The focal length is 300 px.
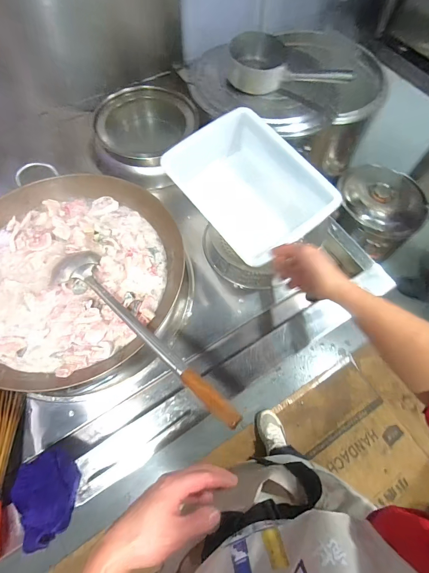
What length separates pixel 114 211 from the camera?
75.3cm

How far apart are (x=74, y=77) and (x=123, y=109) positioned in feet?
5.282

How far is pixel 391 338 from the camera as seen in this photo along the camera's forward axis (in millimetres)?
393

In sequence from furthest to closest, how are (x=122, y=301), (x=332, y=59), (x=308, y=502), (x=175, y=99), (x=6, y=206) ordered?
1. (x=332, y=59)
2. (x=175, y=99)
3. (x=6, y=206)
4. (x=122, y=301)
5. (x=308, y=502)

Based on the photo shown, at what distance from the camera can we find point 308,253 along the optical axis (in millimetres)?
466

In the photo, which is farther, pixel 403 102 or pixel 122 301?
pixel 403 102

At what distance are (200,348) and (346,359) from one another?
1.075 meters

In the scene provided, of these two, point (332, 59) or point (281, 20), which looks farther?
point (281, 20)

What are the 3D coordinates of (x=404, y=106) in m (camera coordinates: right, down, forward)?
(0.830, -0.783, 1.323)

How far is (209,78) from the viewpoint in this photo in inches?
40.68

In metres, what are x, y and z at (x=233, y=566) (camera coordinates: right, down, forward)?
(0.017, 0.255, 0.276)

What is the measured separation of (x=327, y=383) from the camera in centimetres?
149.2

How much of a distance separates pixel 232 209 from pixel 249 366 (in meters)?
0.389

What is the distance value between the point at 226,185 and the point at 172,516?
2.334ft

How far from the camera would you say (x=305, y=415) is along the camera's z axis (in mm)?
1414

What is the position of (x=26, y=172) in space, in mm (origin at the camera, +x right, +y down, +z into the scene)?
(-449, -274, 726)

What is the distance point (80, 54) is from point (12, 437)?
237.5 centimetres

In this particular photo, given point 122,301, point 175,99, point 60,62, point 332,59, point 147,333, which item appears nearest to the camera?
point 147,333

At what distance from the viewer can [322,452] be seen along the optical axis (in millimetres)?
1346

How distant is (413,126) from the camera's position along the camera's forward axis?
4.351 feet

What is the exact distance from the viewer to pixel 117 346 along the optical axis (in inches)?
23.89

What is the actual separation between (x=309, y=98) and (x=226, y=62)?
309mm
